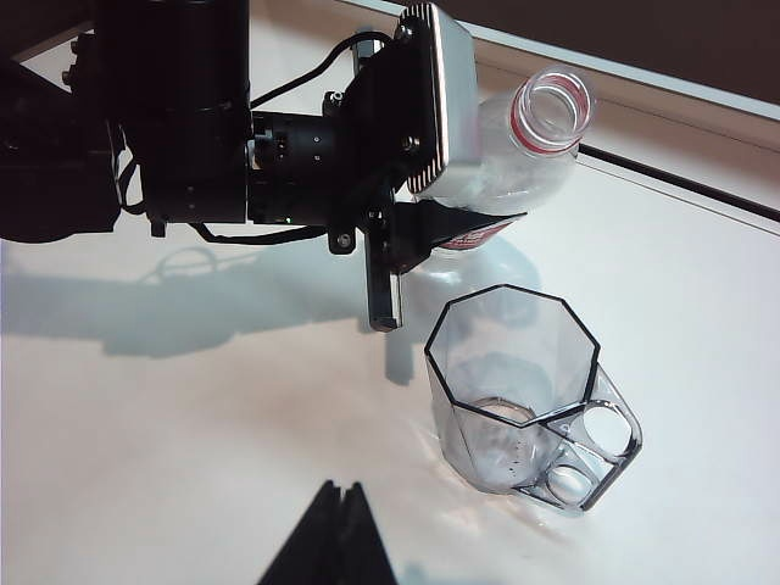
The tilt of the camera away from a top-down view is 40°.
